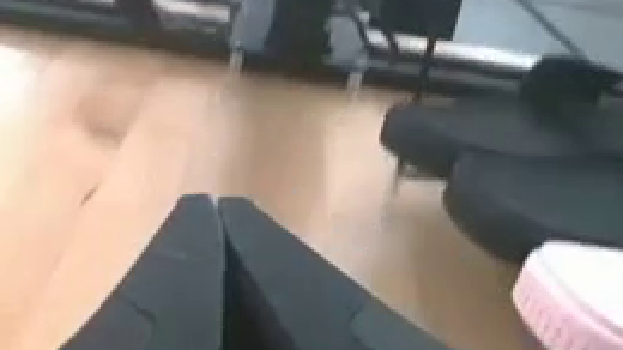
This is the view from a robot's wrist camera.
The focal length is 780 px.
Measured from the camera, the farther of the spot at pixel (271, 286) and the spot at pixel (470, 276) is the spot at pixel (470, 276).
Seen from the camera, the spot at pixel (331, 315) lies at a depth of 8 centimetres.
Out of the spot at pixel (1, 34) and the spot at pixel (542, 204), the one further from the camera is the spot at pixel (1, 34).
